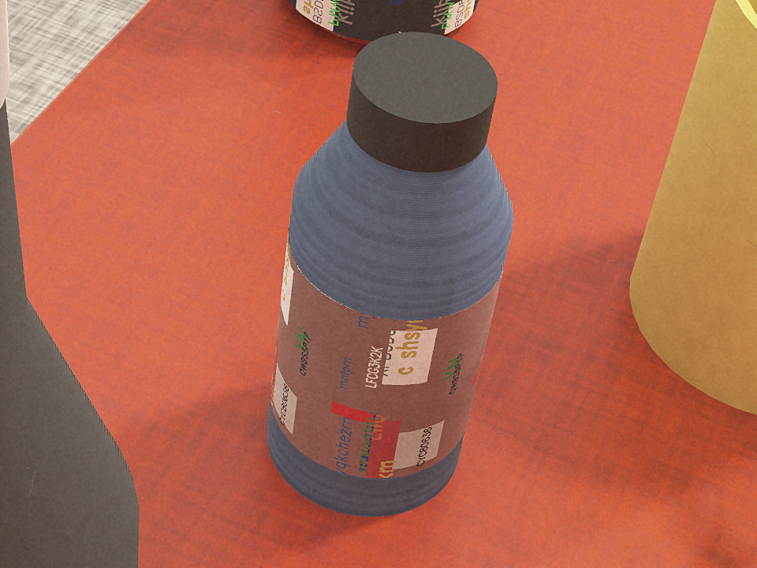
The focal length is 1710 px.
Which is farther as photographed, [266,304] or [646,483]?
[266,304]

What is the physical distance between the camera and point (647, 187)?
0.52m

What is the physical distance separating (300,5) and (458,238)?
0.676ft

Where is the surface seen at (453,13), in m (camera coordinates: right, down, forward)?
(0.024, -0.086, 0.543)

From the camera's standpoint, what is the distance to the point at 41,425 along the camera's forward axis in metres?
0.21

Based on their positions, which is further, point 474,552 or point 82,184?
point 82,184

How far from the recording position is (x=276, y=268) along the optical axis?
47.1 cm

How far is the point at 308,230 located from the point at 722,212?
115 mm

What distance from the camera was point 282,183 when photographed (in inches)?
19.55

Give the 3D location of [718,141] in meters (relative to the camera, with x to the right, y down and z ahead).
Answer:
(0.083, -0.035, 0.416)

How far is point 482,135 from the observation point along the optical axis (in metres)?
0.35

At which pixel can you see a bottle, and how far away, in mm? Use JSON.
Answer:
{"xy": [390, 282], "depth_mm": 359}

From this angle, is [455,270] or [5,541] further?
[455,270]

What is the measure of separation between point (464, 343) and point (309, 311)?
0.04m

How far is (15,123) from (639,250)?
111.4 centimetres

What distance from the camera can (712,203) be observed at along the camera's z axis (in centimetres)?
42.5

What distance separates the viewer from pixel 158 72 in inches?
20.72

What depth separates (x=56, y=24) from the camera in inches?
63.66
